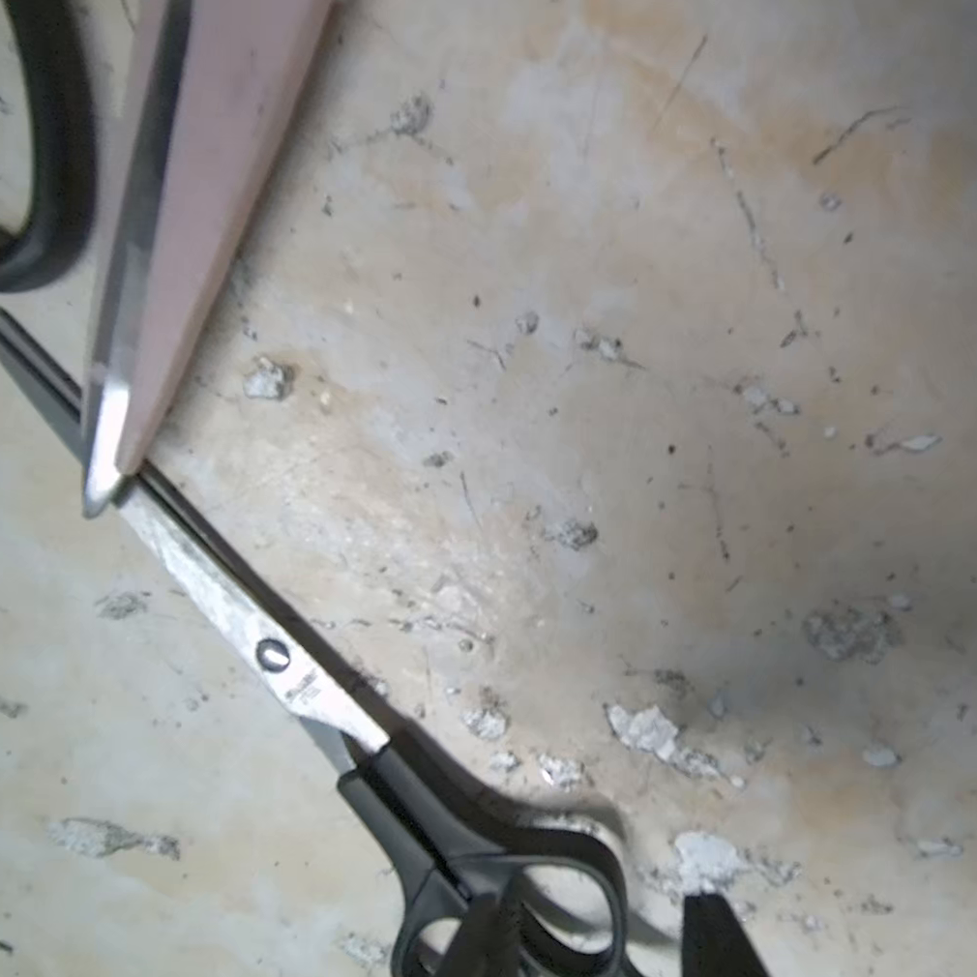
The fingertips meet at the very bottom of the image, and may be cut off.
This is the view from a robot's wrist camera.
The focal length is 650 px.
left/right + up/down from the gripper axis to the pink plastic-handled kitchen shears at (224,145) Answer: Left: 0.051 meters / up: 0.096 meters.
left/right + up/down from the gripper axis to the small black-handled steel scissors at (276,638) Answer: Left: 0.055 meters / up: 0.026 meters.
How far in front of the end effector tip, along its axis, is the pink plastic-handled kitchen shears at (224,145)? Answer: About 0.042 meters.
